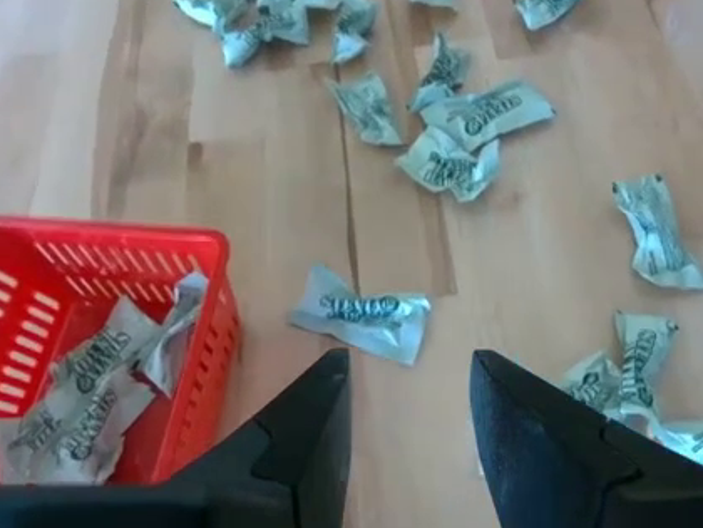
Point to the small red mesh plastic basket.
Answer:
(24,265)

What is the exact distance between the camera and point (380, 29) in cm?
32.2

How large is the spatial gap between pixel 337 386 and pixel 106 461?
0.568ft

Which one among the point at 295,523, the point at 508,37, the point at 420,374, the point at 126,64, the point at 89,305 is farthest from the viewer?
the point at 126,64

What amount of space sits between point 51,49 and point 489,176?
0.969ft

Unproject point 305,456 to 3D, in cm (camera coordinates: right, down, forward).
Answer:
(-0.5, 2.3, 6.4)

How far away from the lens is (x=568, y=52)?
0.29 meters

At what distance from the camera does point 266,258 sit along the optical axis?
0.861 ft

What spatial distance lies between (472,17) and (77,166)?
0.24 metres

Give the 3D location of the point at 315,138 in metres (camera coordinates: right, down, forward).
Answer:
(-0.019, -0.067, 0.291)

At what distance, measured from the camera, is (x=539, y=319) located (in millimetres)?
229

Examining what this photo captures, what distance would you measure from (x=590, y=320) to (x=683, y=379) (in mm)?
41

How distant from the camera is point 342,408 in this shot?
84 millimetres

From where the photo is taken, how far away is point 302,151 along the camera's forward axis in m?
0.29

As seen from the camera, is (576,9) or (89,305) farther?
(576,9)

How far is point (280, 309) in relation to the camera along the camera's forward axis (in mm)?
250

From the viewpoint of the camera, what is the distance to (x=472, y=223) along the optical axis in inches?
10.02

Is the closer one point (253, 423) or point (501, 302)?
point (253, 423)
